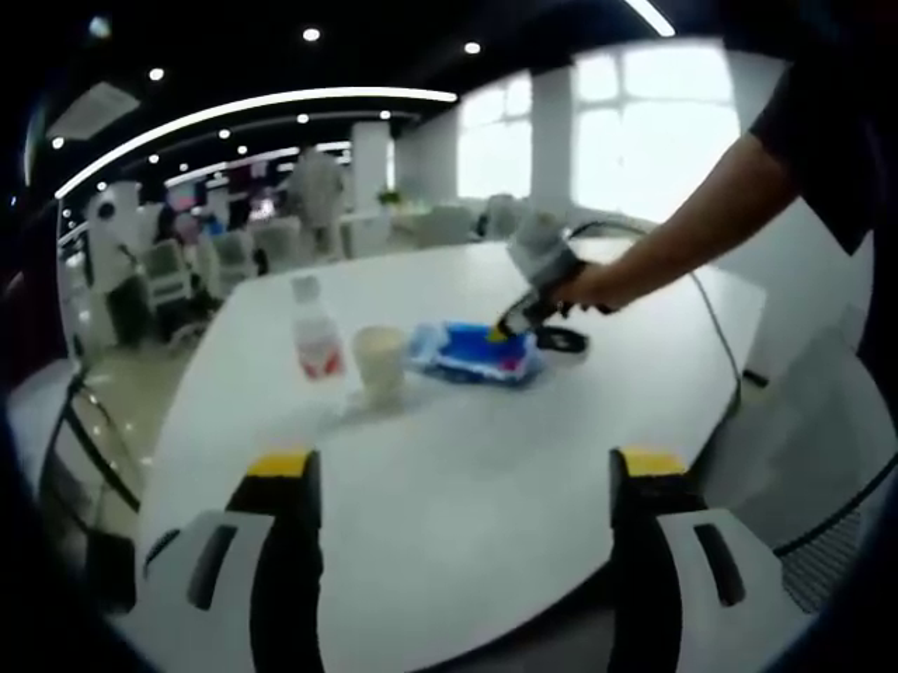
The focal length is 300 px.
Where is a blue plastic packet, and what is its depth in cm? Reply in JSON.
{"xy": [451, 351], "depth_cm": 44.9}
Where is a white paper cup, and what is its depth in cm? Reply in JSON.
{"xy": [379, 347], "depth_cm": 33.3}
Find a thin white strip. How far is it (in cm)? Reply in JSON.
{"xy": [338, 91], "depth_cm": 296.2}
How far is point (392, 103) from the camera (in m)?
4.325
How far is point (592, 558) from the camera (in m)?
0.173
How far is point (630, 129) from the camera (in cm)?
192.8
